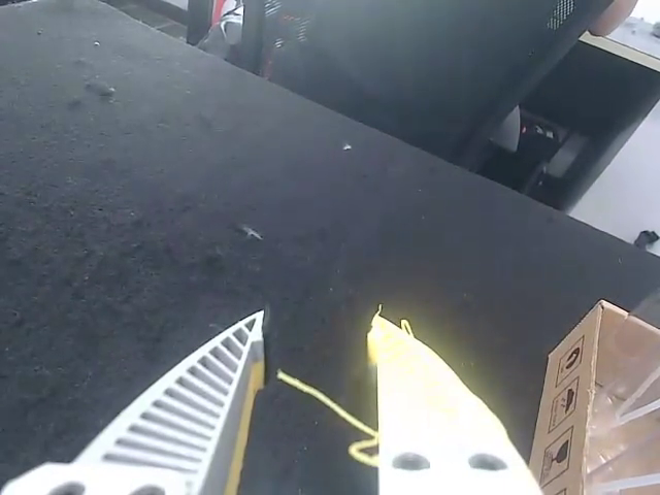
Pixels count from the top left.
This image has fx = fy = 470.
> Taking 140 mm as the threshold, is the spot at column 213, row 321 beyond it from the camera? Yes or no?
Yes
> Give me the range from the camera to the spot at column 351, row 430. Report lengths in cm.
21.9
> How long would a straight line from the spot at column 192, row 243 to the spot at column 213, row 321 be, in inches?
2.2
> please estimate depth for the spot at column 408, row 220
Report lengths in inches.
13.9
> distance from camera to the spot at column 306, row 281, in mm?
279
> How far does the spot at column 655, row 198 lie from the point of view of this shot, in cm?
140.7
